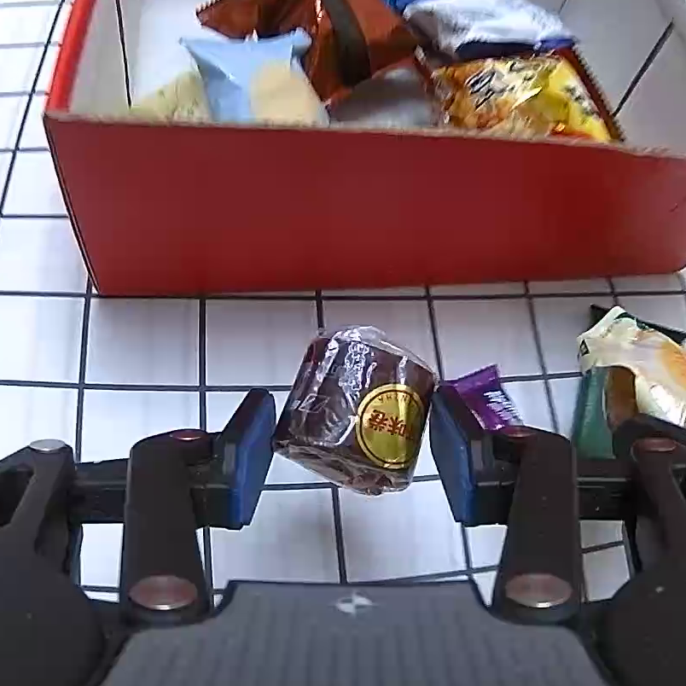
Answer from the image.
Exceeds 1 cm in width: the brown foil packet at (x=356, y=408)? Return JSON.
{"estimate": true}
Estimate depth: the brown foil packet at (x=356, y=408). (in cm) No need to be exact. Return JSON.
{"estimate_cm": 14}
